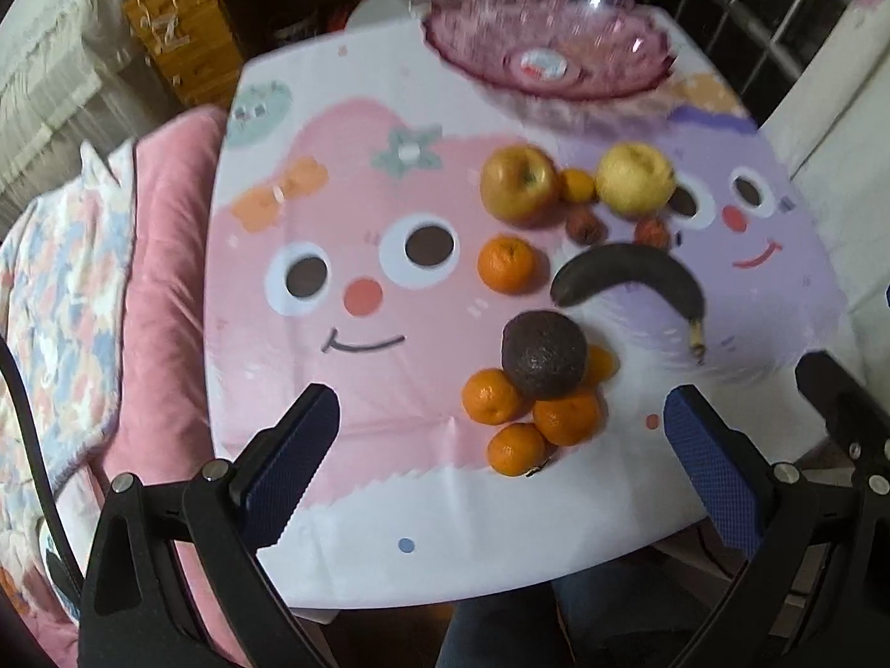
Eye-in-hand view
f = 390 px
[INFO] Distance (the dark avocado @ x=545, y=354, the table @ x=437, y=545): 17 cm
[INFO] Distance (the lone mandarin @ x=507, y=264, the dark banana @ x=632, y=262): 10 cm
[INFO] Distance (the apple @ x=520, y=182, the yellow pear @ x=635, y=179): 9 cm
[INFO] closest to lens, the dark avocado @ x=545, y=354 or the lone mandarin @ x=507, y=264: the dark avocado
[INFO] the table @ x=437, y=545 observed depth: 23 cm
